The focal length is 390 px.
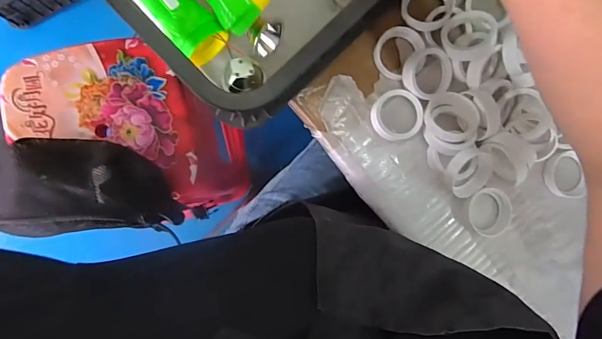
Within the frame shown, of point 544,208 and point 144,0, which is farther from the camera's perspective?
point 544,208

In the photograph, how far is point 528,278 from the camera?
1.409ft

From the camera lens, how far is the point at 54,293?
193mm

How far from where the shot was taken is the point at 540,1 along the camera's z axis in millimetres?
222

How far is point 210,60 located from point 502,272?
15.24 inches

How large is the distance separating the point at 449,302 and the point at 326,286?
2.98 inches

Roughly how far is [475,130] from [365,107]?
116mm

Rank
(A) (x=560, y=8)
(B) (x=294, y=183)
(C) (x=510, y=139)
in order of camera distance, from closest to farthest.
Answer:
(A) (x=560, y=8), (C) (x=510, y=139), (B) (x=294, y=183)

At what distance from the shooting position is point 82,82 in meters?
0.604

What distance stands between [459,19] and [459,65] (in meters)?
0.048

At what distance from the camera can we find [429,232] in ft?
1.384

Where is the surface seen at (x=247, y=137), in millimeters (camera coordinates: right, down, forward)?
(-149, -89, 1089)

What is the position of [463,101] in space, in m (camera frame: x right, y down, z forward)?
(0.169, -0.071, 0.397)

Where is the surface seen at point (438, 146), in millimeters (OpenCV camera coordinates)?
(144, -24, 400)

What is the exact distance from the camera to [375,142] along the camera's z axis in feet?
1.353

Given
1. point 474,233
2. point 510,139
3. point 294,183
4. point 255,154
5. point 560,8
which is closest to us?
point 560,8

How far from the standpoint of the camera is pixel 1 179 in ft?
1.758

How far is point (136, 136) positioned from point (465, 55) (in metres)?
0.487

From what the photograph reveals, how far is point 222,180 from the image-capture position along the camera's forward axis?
81.4 cm

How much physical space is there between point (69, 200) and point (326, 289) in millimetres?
437

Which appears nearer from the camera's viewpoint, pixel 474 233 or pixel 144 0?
pixel 144 0

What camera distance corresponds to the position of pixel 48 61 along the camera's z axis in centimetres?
59.4
